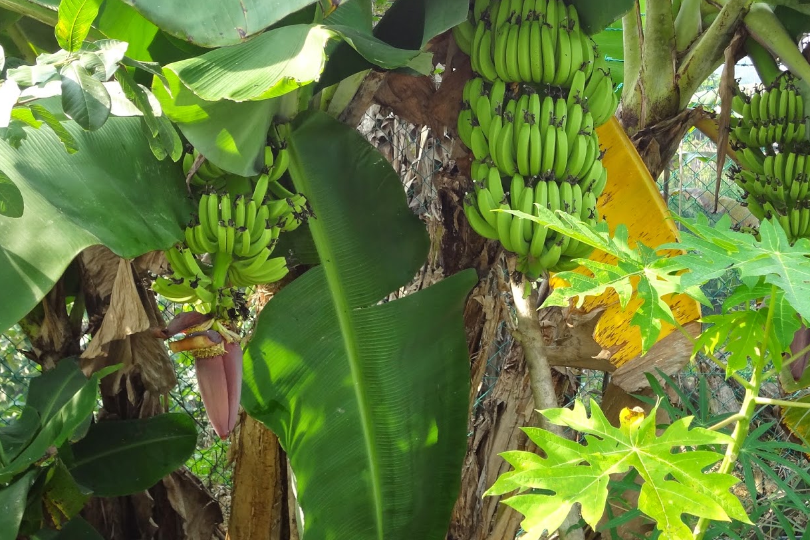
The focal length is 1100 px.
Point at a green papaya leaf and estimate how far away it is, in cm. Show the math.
Location: (616, 456)
Edge pixels: (503, 473), (735, 481)
Size in the image = sqrt((735 - 503)^2 + (481 - 473)^2) = 232 px
Real size: about 37.2 cm
Depth = focal length * real size / size in the image = 1100 * 37.2 / 232 = 176.4 cm
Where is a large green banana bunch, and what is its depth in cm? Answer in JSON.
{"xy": [533, 122], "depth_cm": 232.9}
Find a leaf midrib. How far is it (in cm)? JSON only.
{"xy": [354, 367], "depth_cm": 246.3}
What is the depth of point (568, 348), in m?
2.728
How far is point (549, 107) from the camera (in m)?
2.334
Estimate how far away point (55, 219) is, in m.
2.120
